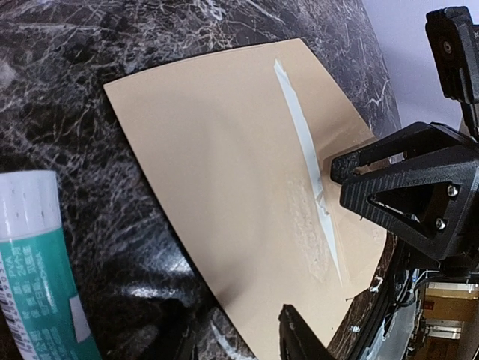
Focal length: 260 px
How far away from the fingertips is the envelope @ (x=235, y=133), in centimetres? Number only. 7.9
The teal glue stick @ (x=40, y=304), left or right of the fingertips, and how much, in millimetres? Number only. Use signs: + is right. -47
